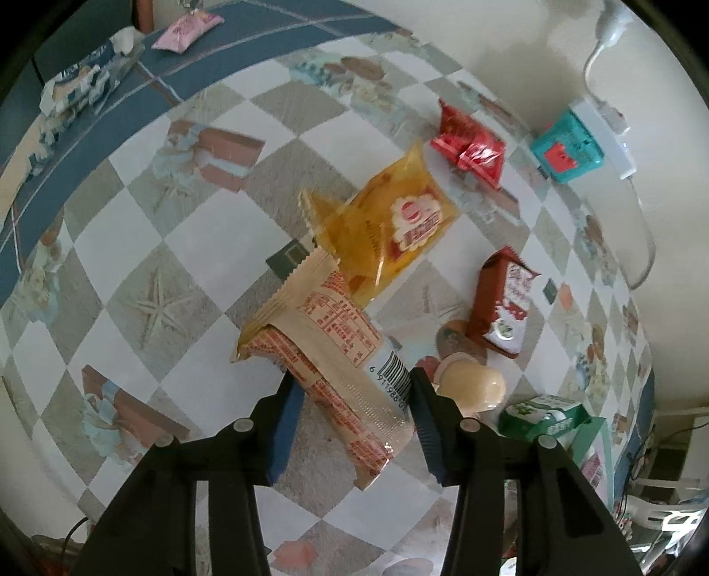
1. i need the depth for the brown-red packet at (505, 301)
A. 169 millimetres
B. 93 millimetres
A. 169 millimetres
2. Find the distance between the barcode at (391, 376) and the camera.
A. 108 millimetres
B. 182 millimetres
C. 511 millimetres
D. 305 millimetres
A. 108 millimetres
3. Of the spot at (357, 95) and the pale jelly cup at (477, 386), is the latter farther from the camera?
A. Yes
B. No
B. No
